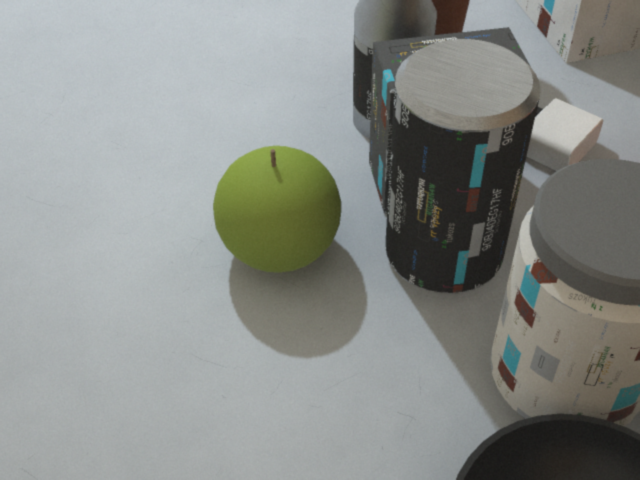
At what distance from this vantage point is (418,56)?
0.387 metres

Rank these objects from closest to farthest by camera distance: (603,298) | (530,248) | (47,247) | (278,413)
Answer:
(603,298) < (530,248) < (278,413) < (47,247)

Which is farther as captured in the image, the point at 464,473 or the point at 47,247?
the point at 47,247

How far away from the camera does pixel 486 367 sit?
41.6 centimetres

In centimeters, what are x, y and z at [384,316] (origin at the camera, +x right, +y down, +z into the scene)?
(3.4, 4.0, 43.8)

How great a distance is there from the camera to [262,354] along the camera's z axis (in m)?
0.423

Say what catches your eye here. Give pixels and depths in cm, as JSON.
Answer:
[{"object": "charger", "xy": [562, 134], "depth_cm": 50.1}]

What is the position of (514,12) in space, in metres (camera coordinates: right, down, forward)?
(0.147, -0.172, 0.626)

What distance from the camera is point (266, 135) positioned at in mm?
537

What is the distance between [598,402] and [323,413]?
12.7 cm

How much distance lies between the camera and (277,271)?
0.441 meters

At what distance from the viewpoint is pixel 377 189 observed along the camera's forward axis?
0.498 meters

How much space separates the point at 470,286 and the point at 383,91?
0.372 feet

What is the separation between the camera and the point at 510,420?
1.297 feet

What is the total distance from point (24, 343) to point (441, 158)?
0.235 meters

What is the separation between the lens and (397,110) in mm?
381

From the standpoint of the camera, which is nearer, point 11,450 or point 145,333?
point 11,450

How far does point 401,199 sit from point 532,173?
0.134 m
